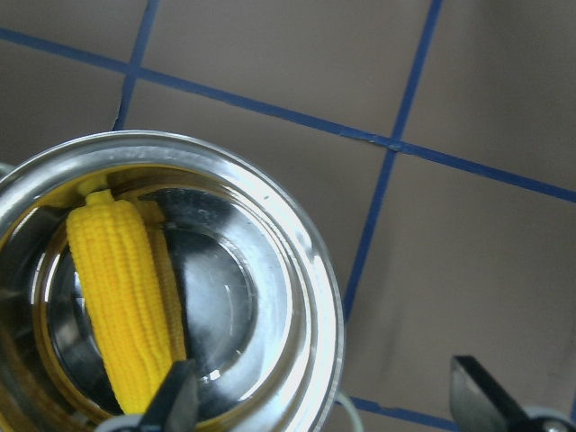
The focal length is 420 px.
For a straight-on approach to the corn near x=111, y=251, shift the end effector 13.9 centimeters left and 2.0 centimeters up.
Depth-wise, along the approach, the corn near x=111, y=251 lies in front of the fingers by 13.4 centimeters.
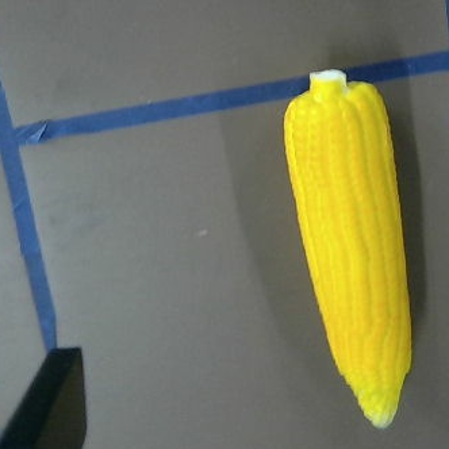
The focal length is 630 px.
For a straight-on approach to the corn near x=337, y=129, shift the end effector 3.7 centimeters right and 4.6 centimeters up.
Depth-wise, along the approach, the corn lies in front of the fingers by 12.5 centimeters.
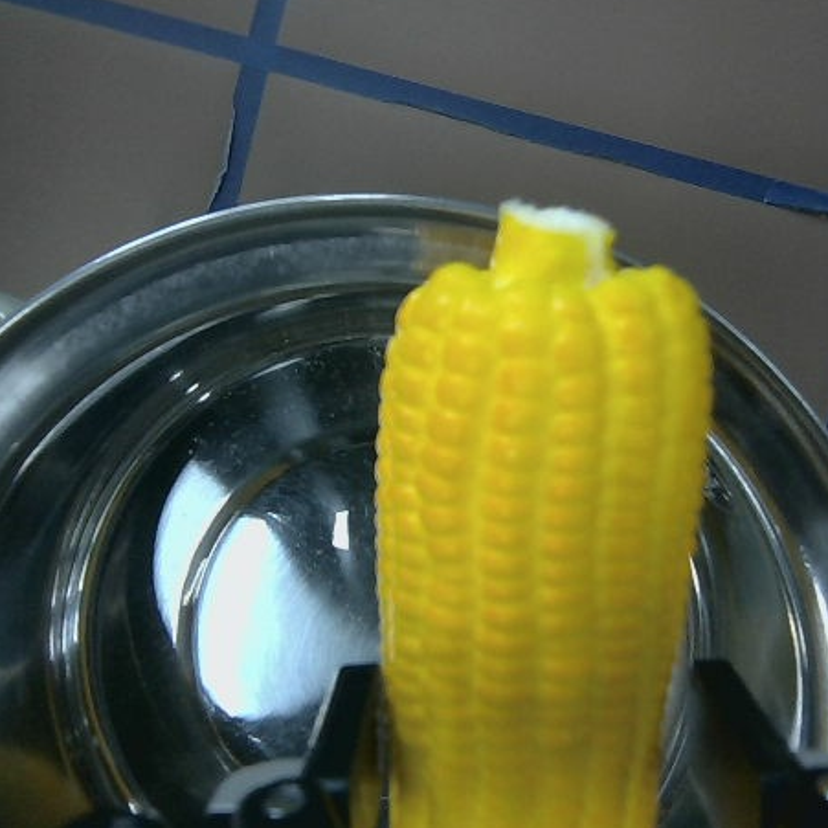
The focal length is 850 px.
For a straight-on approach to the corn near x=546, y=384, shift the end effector 0.0 centimeters right and 6.3 centimeters up.
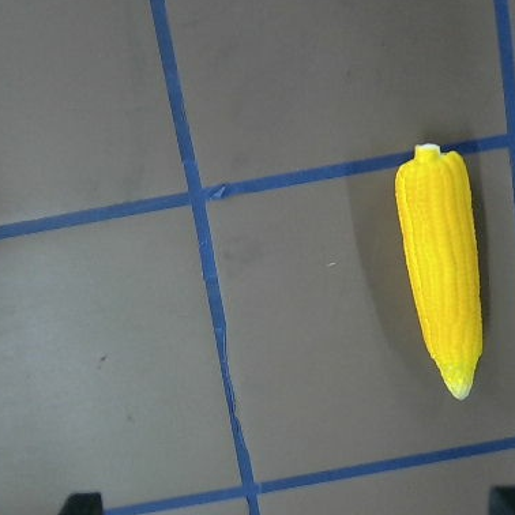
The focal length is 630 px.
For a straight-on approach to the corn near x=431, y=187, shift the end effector 10.9 centimeters right and 9.0 centimeters up.
